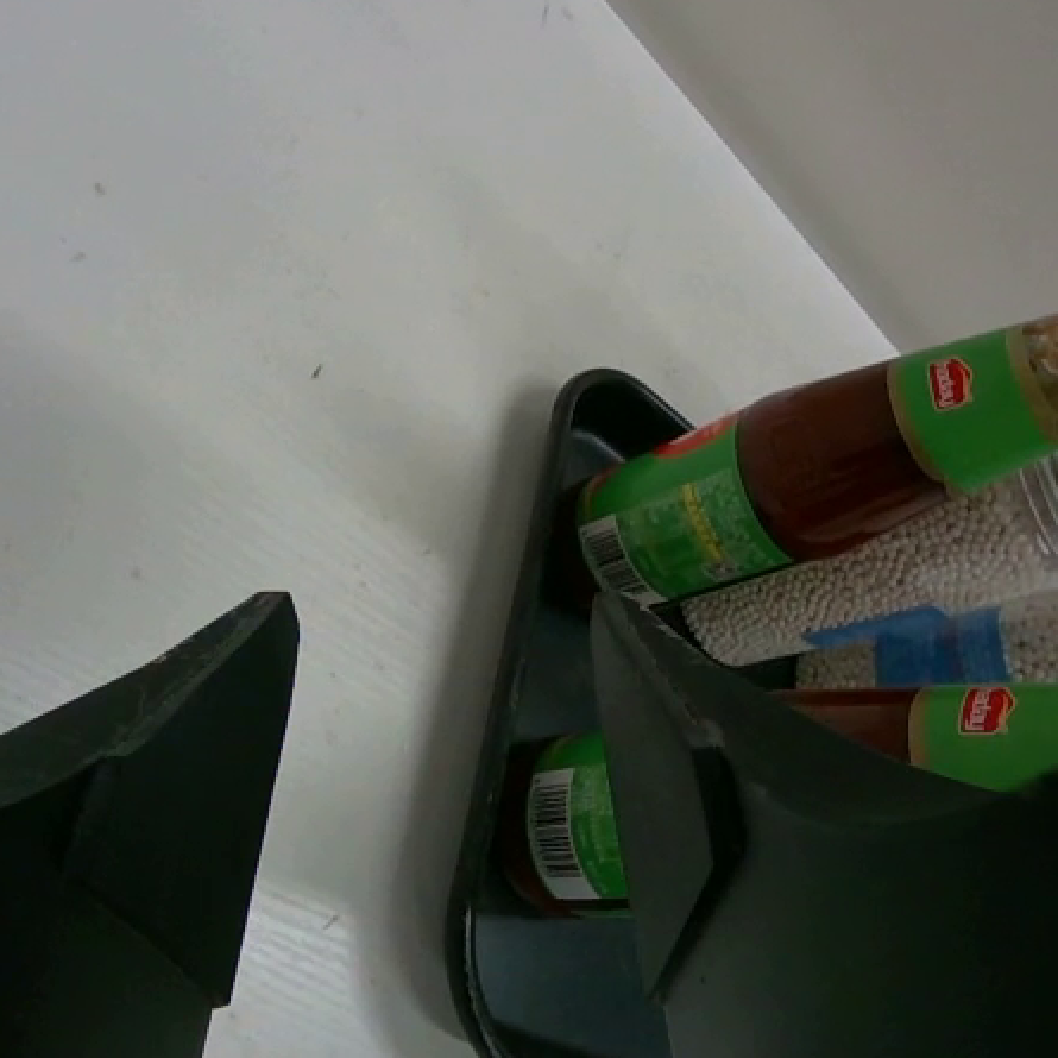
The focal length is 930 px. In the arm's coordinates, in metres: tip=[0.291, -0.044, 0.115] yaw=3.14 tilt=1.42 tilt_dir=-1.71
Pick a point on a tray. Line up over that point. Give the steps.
Tray: at (490, 785)
Where the gripper would land: (156, 734)
Gap right in the image ≈ 0.086 m
Gap up in the image ≈ -0.005 m
Image right, in the arm's axes = (cos(yaw), sin(yaw)) = (cos(3.14), sin(3.14)) = (-1.000, 0.002)
Image up, in the arm's axes = (-sin(yaw), cos(yaw)) = (-0.002, -1.000)
Move = gap right × image right + gap up × image up = 0.086 × (-1.000, 0.002) + (-0.005) × (-0.002, -1.000) = (-0.086, 0.005) m
Target = tip + move = (0.291, -0.044) + (-0.086, 0.005) = (0.205, -0.039) m
Distance to move = √((-0.086)² + 0.005²) = 0.086 m
Already lined up (within 0.02 m)? 0.086 ≥ 0.02, so no
